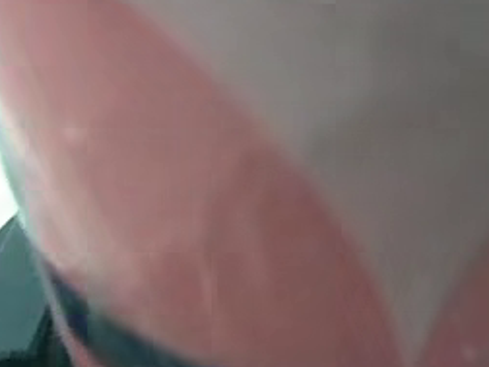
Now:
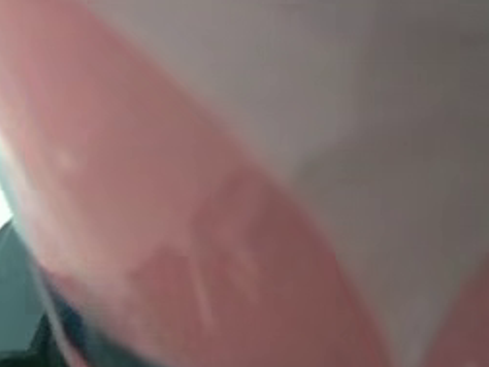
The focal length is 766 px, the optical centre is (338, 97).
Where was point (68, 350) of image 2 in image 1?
[70, 339]
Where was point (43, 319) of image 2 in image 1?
[45, 315]
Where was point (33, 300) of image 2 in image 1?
[35, 297]
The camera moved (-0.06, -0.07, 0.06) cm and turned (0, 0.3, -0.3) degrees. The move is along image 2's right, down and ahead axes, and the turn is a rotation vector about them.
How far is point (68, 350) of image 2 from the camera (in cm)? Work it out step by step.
Match in image 1: (70, 339)
Lens distortion: small
Without the rotation = (70, 339) rotated by (0, -0.3, 0.3) degrees = (64, 338)
Parallax in y = 338 - 350 = -12 px
Pixels from centre = 338 - 97 = 241 px
Depth = (focal length * move down - pixels from centre * move ahead) / parallax = (766 * (-0.07) - 241 * 0.06) / (-12) = (-53.62 - 14.46) / (-12) = -68.08 / (-12) = 5.7 cm
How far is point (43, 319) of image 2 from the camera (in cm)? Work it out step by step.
Match in image 1: (45, 315)
Lens distortion: small
Without the rotation = (45, 315) rotated by (0, -0.3, 0.3) degrees = (39, 314)
Parallax in y = 314 - 319 = -5 px, too small to triangulate
Depth by eye: about 6.2 cm
